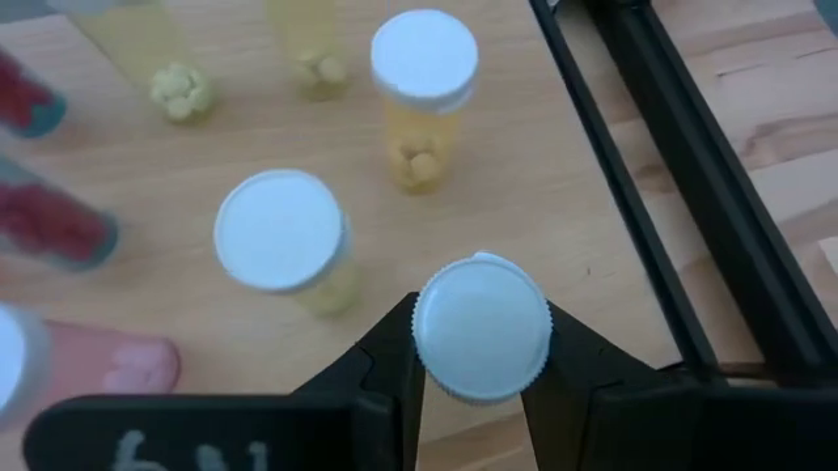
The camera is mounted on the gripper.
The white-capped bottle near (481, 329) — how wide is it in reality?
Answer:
About 1.1 inches.
